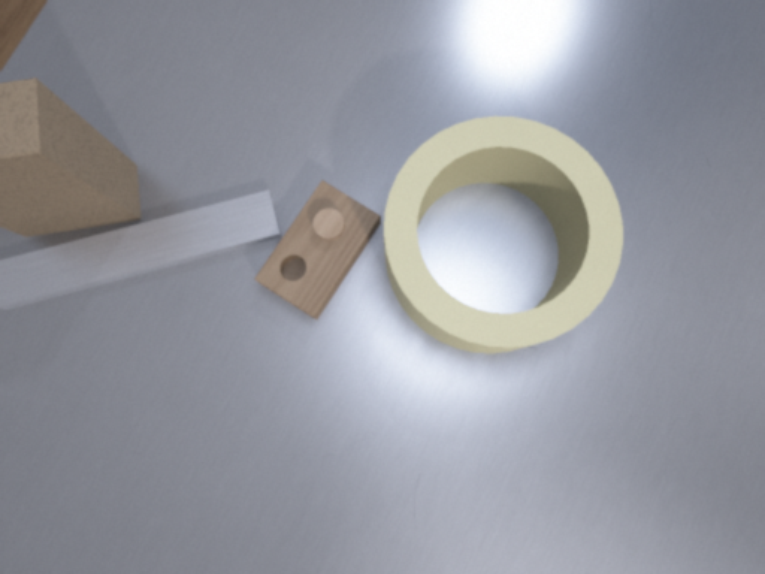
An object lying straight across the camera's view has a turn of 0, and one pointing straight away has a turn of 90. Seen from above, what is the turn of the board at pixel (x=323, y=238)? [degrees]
57

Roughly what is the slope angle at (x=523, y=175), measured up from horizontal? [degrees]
90

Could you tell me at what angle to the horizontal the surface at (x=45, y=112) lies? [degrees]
89

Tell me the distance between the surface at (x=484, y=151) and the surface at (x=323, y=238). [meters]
0.09

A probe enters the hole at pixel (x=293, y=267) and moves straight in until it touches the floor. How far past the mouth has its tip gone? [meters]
0.01

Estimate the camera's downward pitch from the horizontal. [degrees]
80

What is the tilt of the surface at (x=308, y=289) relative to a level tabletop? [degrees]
0

